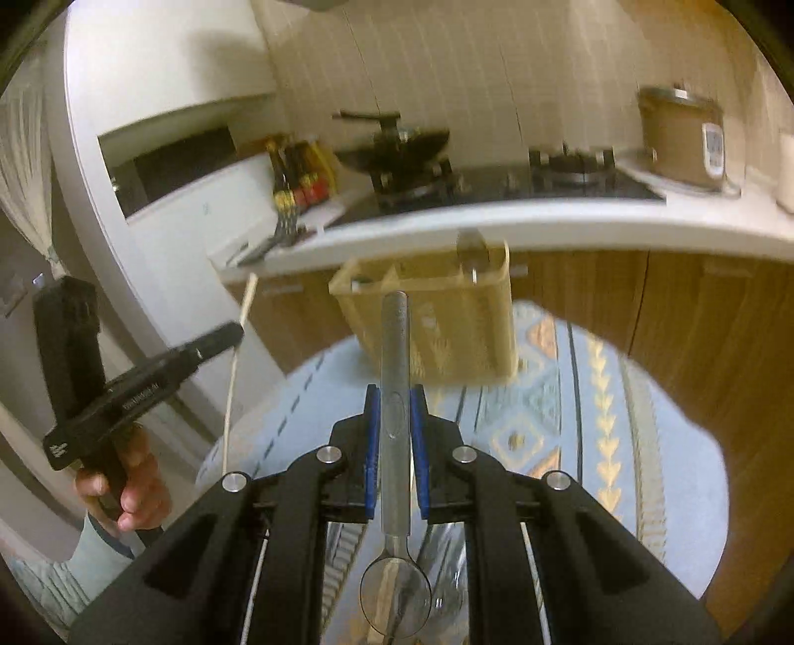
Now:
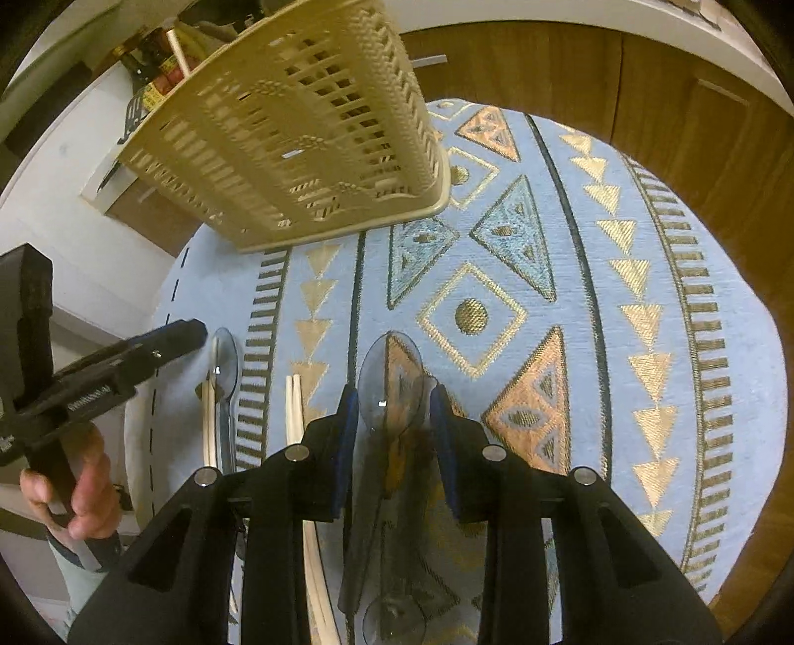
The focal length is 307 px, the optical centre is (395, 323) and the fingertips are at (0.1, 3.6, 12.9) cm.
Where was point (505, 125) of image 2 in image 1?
[554, 334]
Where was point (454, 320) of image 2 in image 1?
[508, 442]
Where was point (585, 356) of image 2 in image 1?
[571, 464]
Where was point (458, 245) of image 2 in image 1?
[516, 405]
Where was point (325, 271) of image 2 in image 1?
[437, 406]
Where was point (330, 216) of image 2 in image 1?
[450, 374]
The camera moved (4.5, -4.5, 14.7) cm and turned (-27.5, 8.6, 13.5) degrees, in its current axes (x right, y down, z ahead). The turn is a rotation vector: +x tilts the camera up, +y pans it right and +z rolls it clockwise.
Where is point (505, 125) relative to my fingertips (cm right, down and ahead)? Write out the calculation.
Match in image 1: (554, 334)
Lens distortion: too large to triangulate
Depth by eye ≈ 18.5 cm
Right of the camera ≈ 8.4 cm
Down from the camera ≈ -14.9 cm
From the fingertips = (right, down, depth) - fingertips = (8.4, -14.9, 18.5) - (0.1, 3.6, 12.9) = (8.3, -18.5, 5.6) cm
Between the fingers? no
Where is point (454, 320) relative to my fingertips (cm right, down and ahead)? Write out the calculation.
Match in image 1: (508, 442)
Lens distortion: too large to triangulate
Depth by eye ≈ 15.4 cm
Right of the camera = (x - centre x) * depth / focal length = (454 - 395) * 15.4 / 307 = 3.0 cm
Down from the camera = (y - centre y) * depth / focal length = (320 - 323) * 15.4 / 307 = -0.2 cm
From the fingertips = (right, down, depth) - fingertips = (3.0, -0.2, 15.4) - (0.1, 3.6, 12.9) = (2.9, -3.8, 2.5) cm
Between the fingers? no
